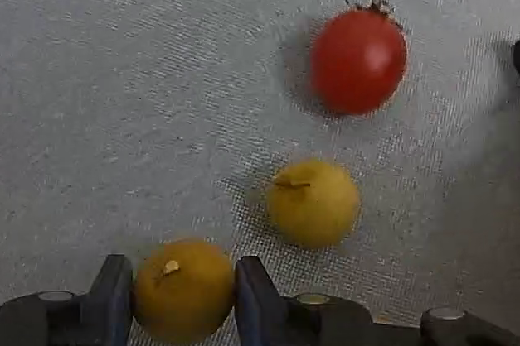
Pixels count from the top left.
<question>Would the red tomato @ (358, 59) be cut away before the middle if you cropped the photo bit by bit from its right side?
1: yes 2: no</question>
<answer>1</answer>
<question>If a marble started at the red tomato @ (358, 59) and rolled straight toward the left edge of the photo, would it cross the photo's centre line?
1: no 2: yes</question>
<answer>2</answer>
